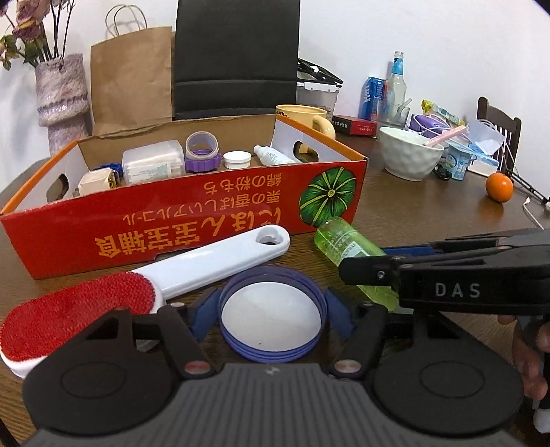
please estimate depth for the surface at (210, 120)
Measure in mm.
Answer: The surface at (210, 120) appears at a camera distance of 352 millimeters.
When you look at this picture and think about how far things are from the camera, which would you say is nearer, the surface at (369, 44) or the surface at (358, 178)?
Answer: When the surface at (369, 44) and the surface at (358, 178) are compared by distance to the camera, the closer is the surface at (358, 178).
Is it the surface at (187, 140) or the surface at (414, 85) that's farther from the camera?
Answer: Given the surface at (187, 140) and the surface at (414, 85), the farther one from the lens is the surface at (414, 85).
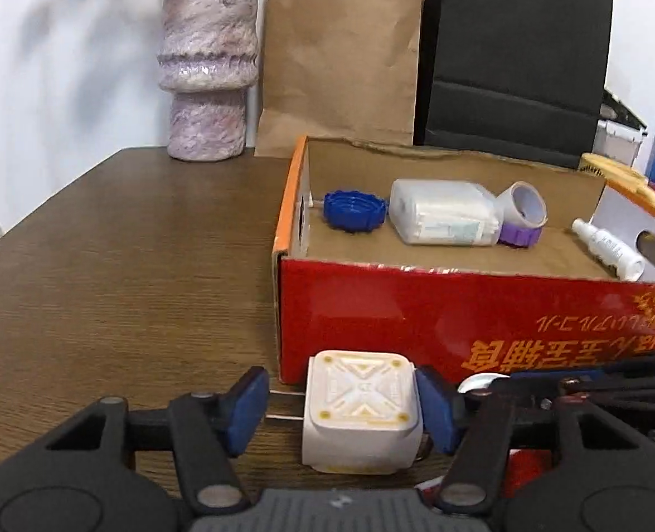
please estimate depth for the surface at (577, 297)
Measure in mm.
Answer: The surface at (577, 297) appears at a camera distance of 167 millimeters.
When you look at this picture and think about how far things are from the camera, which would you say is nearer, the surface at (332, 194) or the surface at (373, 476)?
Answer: When the surface at (332, 194) and the surface at (373, 476) are compared by distance to the camera, the closer is the surface at (373, 476).
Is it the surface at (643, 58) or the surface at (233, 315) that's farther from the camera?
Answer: Given the surface at (643, 58) and the surface at (233, 315), the farther one from the lens is the surface at (643, 58).
